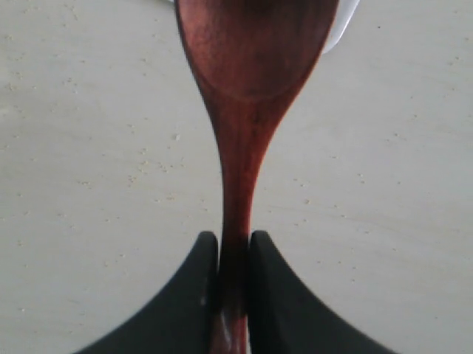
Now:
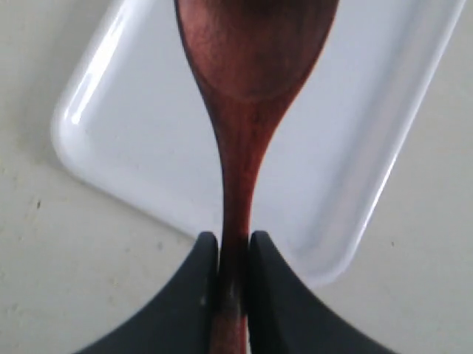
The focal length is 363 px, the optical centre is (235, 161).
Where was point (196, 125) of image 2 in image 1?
out of view
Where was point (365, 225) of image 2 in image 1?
[355, 10]
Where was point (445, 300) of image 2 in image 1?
[419, 78]
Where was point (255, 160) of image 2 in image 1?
moved
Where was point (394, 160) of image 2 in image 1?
out of view
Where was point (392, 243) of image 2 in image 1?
[378, 30]
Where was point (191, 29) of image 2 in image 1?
moved
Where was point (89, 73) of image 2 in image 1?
out of view
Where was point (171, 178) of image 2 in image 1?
out of view
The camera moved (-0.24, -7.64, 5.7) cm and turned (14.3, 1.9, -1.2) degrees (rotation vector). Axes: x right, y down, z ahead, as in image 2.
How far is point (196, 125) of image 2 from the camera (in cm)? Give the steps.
Same point in image 1: out of view, so can't triangulate
Estimated depth ≈ 22.9 cm
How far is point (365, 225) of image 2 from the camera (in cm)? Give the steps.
Same point in image 1: (355, 10)
Lens distortion: small
With the camera's turn undone = (355, 10) rotated by (-14.3, -1.9, 1.2) degrees = (336, 111)
Shift in y = 111 - 225 = -114 px
Pixels from centre = 111 - 161 = -50 px
Depth = (focal length * move down - pixels from centre * move ahead) / shift = (363 * (-7.64) - (-50) * 5.7) / (-114) = (-2773.32 - (-285)) / (-114) = -2488.32 / (-114) = 21.8 cm
